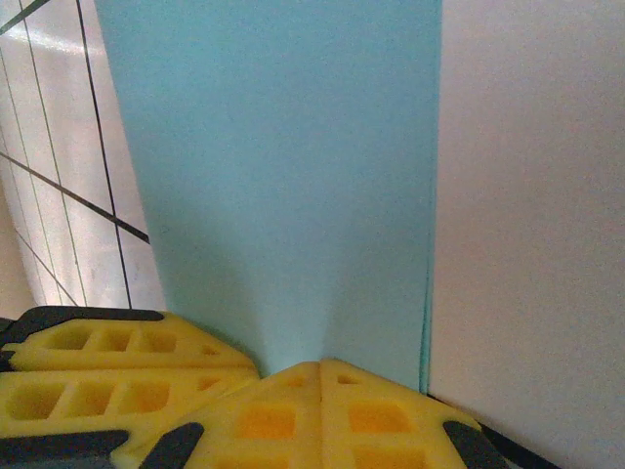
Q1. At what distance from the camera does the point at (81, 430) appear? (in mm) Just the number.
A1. 75

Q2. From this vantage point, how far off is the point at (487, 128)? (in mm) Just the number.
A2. 44

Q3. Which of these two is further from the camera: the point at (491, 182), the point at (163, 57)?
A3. point at (163, 57)

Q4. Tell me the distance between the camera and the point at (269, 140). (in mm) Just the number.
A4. 76

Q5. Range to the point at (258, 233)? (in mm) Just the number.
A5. 87

